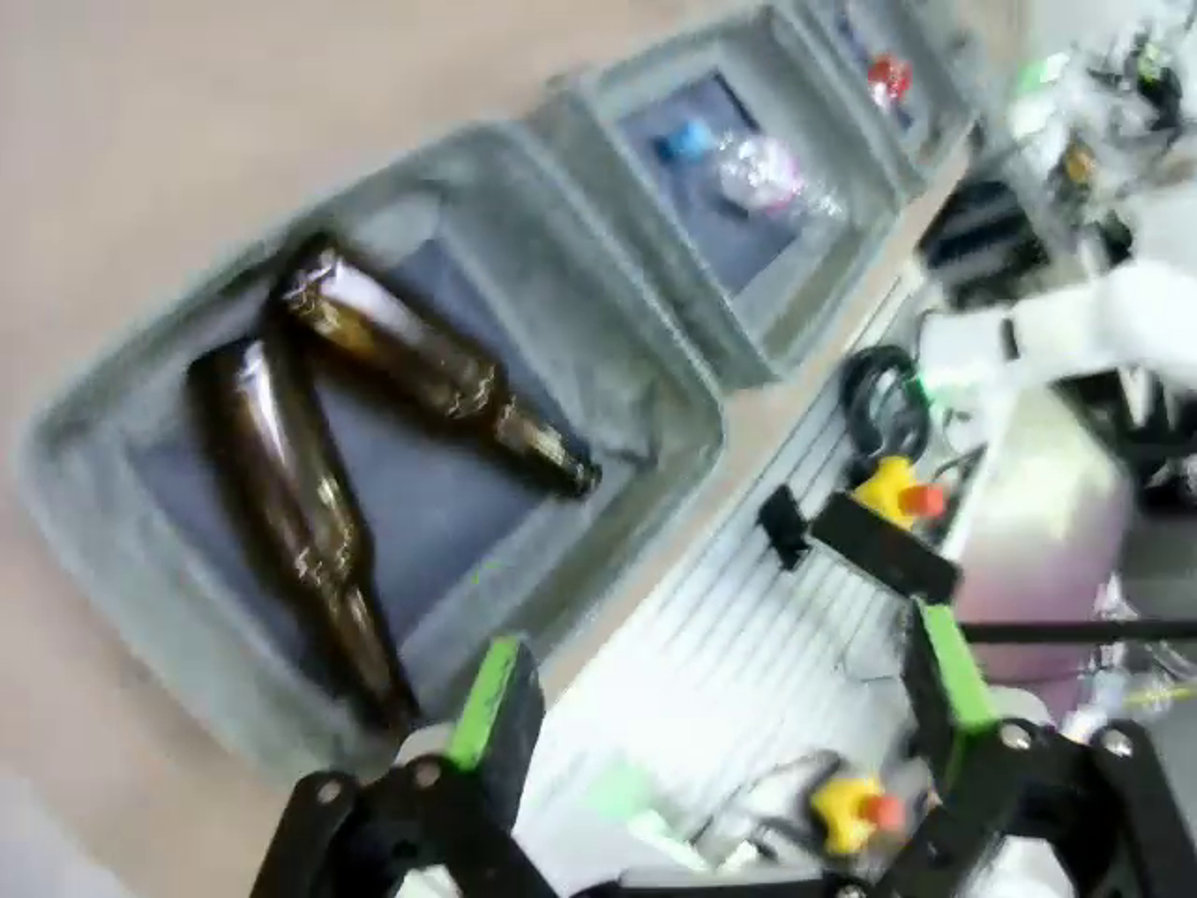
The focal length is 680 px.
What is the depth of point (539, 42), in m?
0.431
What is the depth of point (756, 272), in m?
0.508
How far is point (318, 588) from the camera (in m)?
0.274
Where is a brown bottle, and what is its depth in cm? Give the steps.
Location: (388, 332)
Edge pixels: (422, 409), (469, 339)
Span in the image = sqrt((469 - 422)^2 + (409 - 339)^2) = 84 px
Actual span ≈ 4.0 cm
Distance = focal length * actual span / span in the image = 680 * 4.0 / 84 = 32.4 cm
